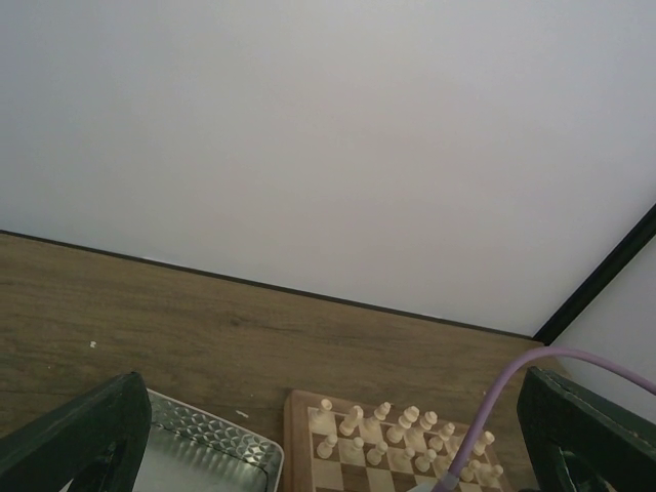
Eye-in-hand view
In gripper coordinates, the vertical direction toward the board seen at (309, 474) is down.
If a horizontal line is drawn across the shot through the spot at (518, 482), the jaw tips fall above it.
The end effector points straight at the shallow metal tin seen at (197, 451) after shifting 132 mm to the left and 271 mm down.
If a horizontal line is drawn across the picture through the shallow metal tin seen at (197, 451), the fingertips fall above it.
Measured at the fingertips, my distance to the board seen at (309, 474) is 356 mm.
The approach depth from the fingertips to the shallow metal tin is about 198 mm.
